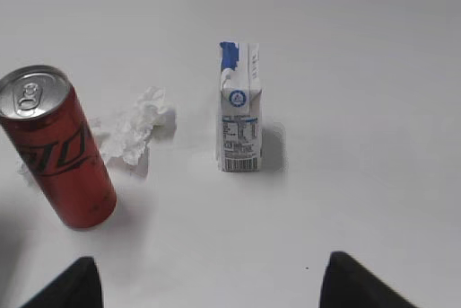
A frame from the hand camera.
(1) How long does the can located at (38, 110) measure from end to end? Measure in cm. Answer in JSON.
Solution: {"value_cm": 14.2}
